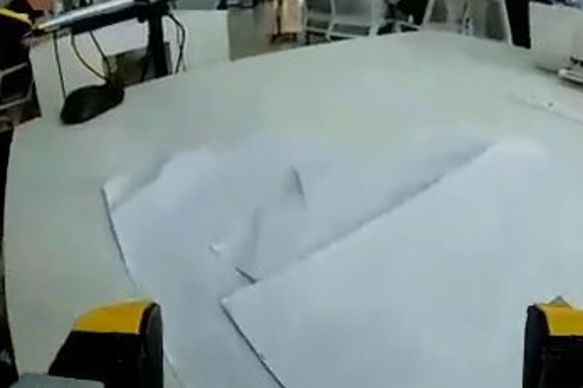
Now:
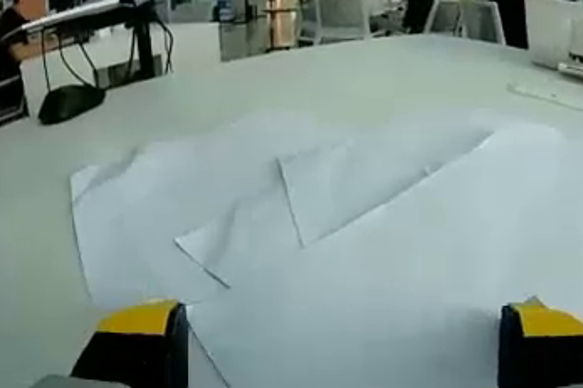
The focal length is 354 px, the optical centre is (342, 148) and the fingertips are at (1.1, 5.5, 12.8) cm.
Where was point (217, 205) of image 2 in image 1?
[242, 211]
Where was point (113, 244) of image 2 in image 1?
[154, 248]
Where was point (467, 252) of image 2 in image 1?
[462, 258]
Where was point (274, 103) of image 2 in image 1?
[288, 109]
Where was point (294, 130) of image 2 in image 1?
[308, 138]
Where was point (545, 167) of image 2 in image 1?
[539, 181]
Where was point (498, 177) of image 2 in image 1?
[492, 191]
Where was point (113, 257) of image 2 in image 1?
[156, 261]
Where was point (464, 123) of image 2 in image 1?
[467, 135]
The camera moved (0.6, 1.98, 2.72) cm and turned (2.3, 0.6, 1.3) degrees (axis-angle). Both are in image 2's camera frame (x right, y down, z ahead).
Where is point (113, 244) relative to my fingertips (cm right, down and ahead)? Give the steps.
Same point in image 1: (154, 248)
Lens distortion: too large to triangulate
Estimated depth ≈ 14.6 cm
Right of the camera ≈ -11.5 cm
Down from the camera ≈ 4.8 cm
From the fingertips = (right, down, depth) - fingertips = (-11.5, 4.8, 14.6) - (1.1, 5.5, 12.8) = (-12.6, -0.7, 1.8) cm
Would closing now pinch that exact spot? no
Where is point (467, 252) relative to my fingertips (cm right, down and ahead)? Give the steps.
Same point in image 1: (462, 258)
Lens distortion: too large to triangulate
Estimated depth ≈ 14.8 cm
Right of the camera ≈ 5.7 cm
Down from the camera ≈ 4.7 cm
From the fingertips = (right, down, depth) - fingertips = (5.7, 4.7, 14.8) - (1.1, 5.5, 12.8) = (4.6, -0.8, 2.0) cm
Would closing now pinch that exact spot? no
